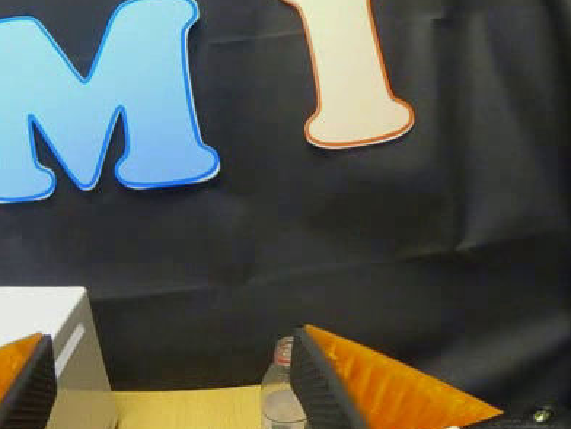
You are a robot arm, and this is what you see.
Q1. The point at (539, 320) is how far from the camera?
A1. Estimated at 0.715 metres.

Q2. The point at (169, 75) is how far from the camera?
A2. Estimated at 0.578 metres.

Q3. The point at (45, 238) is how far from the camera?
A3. Estimated at 0.587 metres.

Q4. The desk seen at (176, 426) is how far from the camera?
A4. Estimated at 0.554 metres.

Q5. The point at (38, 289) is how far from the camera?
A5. Estimated at 0.475 metres.

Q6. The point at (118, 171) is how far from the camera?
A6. Estimated at 0.590 metres.

